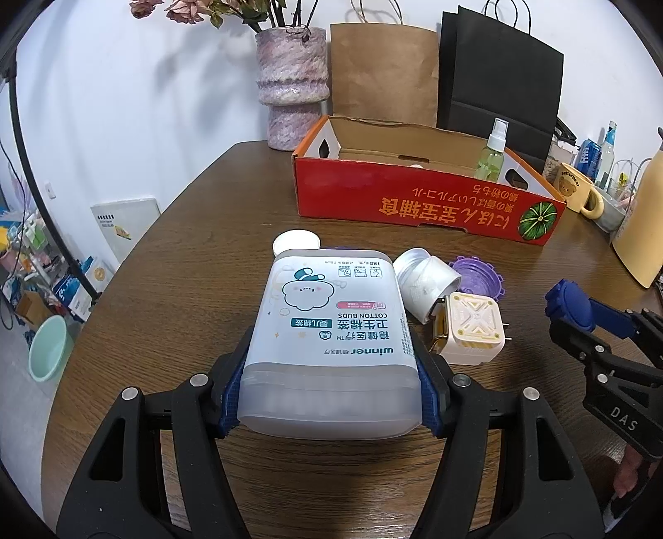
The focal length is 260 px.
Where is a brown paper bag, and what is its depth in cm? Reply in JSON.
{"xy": [381, 71], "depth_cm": 35.7}
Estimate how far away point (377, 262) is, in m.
0.114
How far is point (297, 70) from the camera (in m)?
0.321
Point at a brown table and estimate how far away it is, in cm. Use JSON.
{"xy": [199, 269], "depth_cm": 21.7}
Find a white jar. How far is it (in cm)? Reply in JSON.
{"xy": [427, 282], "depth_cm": 15.5}
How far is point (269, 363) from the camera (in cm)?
7.9
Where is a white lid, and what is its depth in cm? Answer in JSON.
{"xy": [296, 240], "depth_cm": 22.1}
